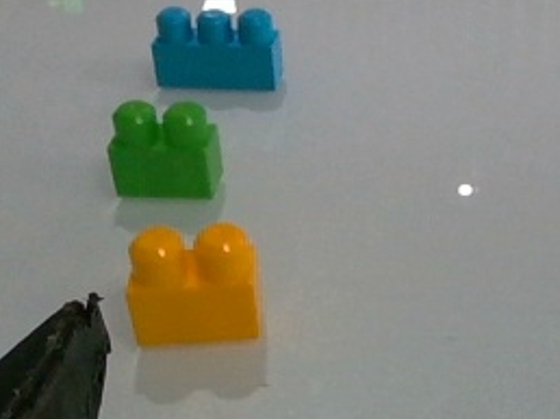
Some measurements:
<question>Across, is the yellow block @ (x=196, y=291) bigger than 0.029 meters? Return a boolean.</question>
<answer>true</answer>
